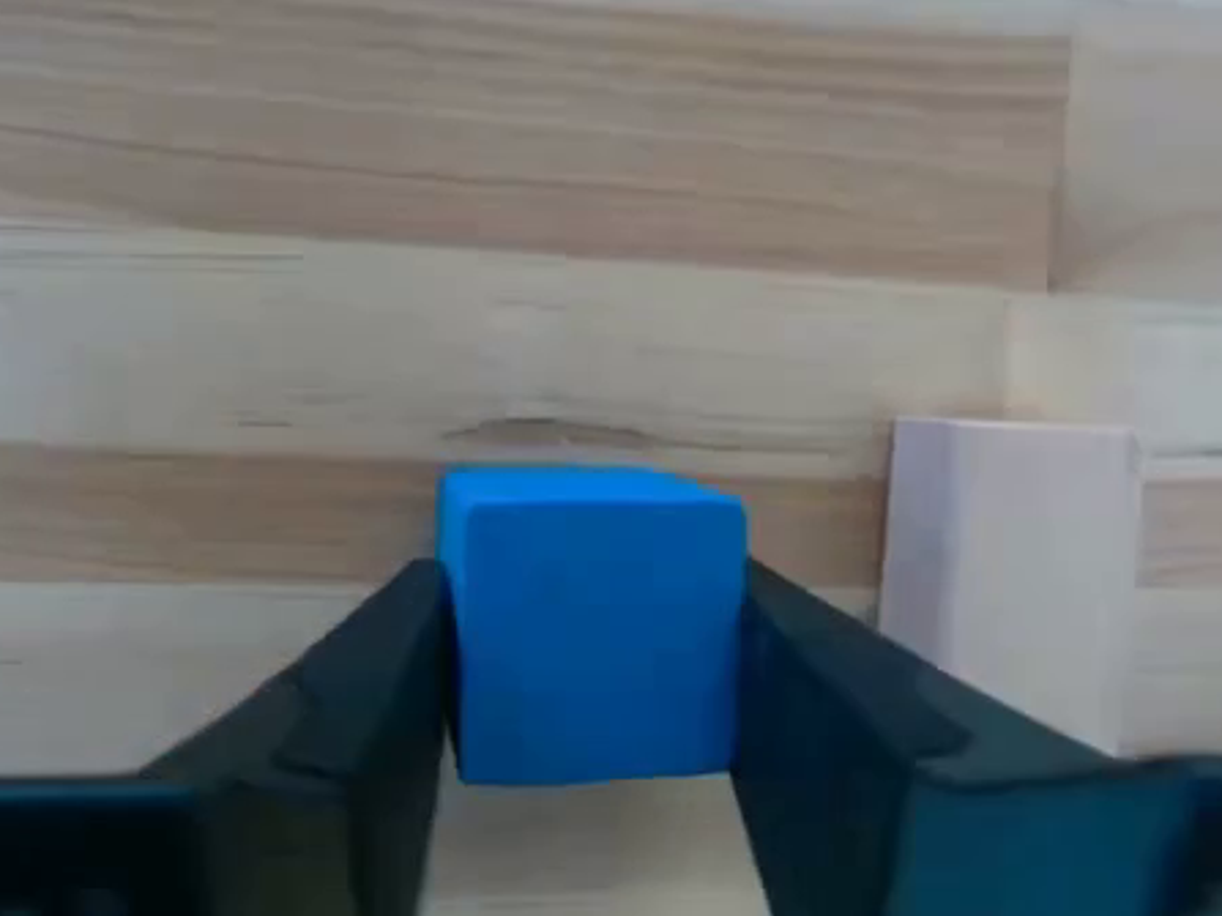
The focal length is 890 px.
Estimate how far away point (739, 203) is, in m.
0.123
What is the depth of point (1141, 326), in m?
0.135
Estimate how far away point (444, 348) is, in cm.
11.8
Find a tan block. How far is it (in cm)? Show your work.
Location: (1012, 575)
Opposite edges: (883, 578), (1132, 591)
Apparent size = sqrt((1132 - 883)^2 + (591 - 578)^2) = 249 px
Physical size: about 3.6 cm
Depth = focal length * physical size / apparent size = 890 * 3.6 / 249 = 12.9 cm
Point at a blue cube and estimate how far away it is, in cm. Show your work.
Location: (591, 622)
Opposite edges: (455, 626), (736, 626)
Apparent size = 736 - 455 = 281 px
Physical size: about 2.9 cm
Depth = focal length * physical size / apparent size = 890 * 2.9 / 281 = 9.2 cm
